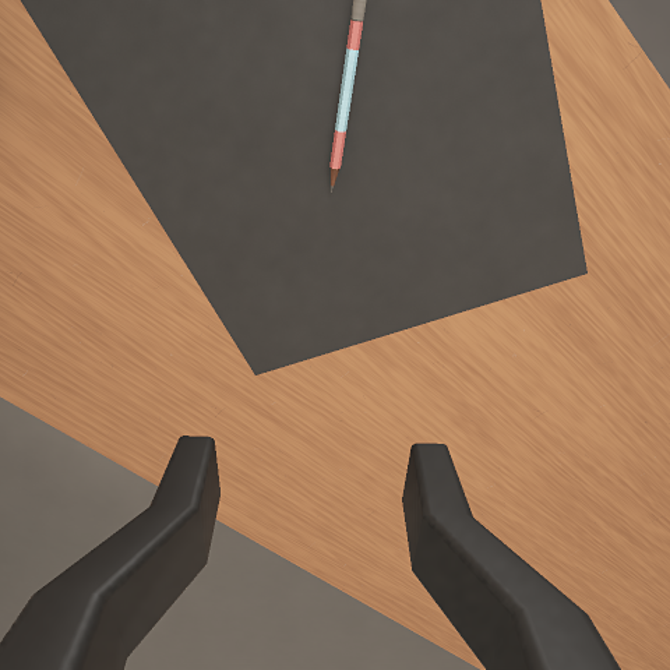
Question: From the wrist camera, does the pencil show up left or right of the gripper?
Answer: right

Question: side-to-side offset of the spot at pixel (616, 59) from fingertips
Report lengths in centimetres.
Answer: 18.7 right

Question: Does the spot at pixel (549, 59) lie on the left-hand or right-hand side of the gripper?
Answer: right

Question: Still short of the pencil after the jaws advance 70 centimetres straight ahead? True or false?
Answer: False.

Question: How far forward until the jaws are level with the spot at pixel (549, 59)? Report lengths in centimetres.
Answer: 30.1

